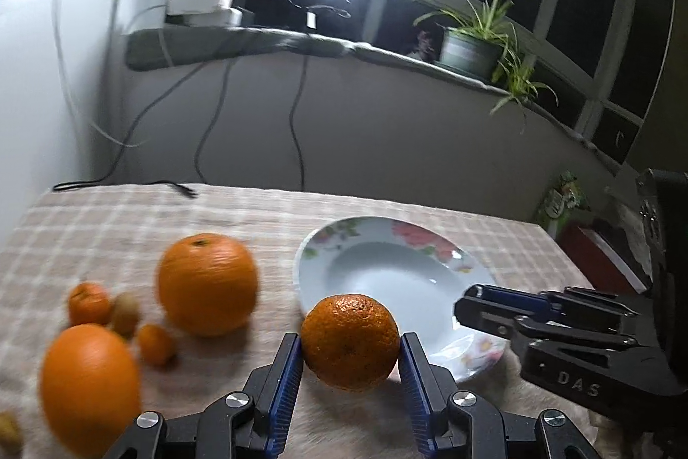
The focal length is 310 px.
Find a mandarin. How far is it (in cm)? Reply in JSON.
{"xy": [350, 341], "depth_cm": 10.3}
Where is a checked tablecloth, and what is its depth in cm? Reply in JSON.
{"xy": [106, 220], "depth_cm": 24.6}
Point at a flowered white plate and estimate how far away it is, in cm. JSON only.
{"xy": [382, 263], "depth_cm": 28.5}
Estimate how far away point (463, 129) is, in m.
0.63
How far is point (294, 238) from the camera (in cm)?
29.9
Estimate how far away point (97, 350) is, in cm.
10.9
